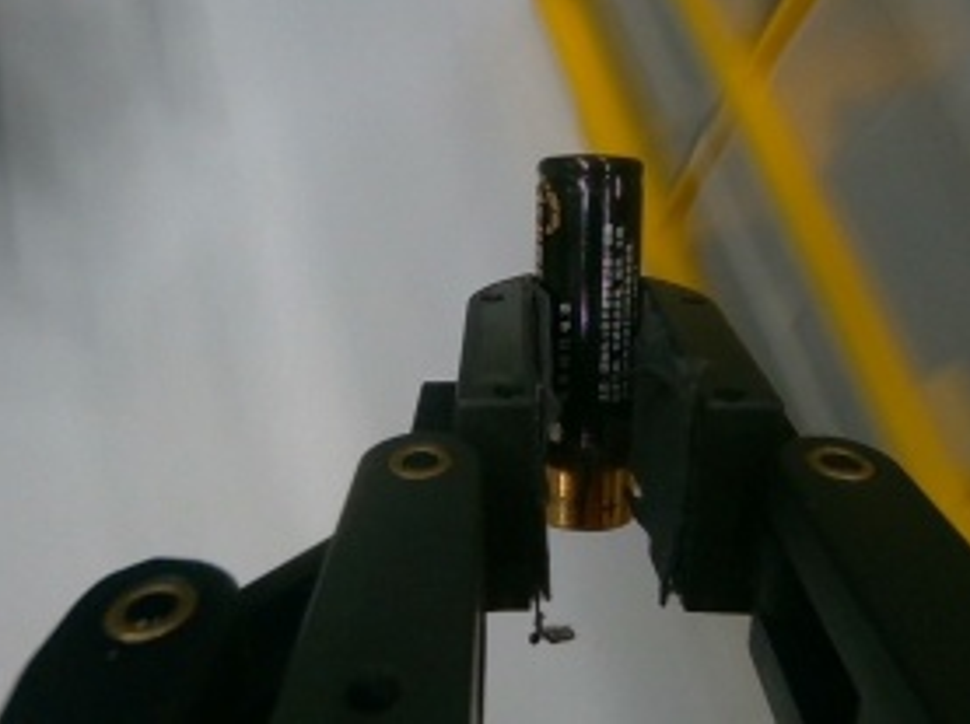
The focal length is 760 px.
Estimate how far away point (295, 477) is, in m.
0.282
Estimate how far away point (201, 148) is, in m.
0.325
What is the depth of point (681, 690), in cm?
26.5
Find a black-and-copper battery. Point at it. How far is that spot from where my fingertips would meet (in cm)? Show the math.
Where the fingertips would meet: pixel (570, 347), depth ≈ 11.2 cm
Black-and-copper battery: pixel (590, 183), depth ≈ 9.6 cm
Ahead = object depth - fingertip depth = 9.6 - 11.2 = -1.6 cm
Right of the fingertips ≈ 0.1 cm
Down from the fingertips ≈ -2.2 cm
Distance = √(ahead² + right² + down²) = √((-1.6)² + 0.1² + (-2.2)²) = 2.7 cm
